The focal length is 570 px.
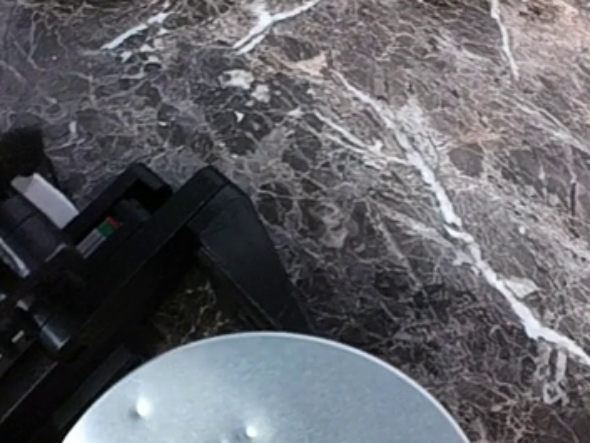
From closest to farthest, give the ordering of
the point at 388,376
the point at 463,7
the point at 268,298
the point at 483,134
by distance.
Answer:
1. the point at 388,376
2. the point at 268,298
3. the point at 483,134
4. the point at 463,7

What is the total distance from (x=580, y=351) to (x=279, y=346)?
15.0 cm

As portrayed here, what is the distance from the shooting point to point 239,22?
28.2 centimetres

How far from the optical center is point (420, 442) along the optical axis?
0.094m

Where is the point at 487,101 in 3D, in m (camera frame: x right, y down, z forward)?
(0.088, -0.056, 0.250)

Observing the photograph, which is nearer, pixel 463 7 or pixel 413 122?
pixel 413 122

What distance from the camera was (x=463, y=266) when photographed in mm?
215

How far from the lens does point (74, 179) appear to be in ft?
0.806

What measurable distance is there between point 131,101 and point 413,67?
0.135 m

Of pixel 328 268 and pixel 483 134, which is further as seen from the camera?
pixel 483 134

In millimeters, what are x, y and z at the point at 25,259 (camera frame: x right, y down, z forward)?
(-38, 5, 76)

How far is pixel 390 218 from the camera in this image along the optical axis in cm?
22.7

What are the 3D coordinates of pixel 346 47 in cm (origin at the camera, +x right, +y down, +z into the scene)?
(2.6, -8.4, 26.9)

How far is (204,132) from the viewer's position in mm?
251

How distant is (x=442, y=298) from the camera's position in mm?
211

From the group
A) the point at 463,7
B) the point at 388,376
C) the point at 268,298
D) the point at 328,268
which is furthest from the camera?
the point at 463,7

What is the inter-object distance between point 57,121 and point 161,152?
0.202 ft

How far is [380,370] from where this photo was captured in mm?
100

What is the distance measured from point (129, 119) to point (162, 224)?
12.3cm

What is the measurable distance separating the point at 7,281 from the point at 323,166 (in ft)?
0.577

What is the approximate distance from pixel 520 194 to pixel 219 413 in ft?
0.578

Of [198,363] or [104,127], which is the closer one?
[198,363]

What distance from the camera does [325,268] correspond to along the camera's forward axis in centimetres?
21.9
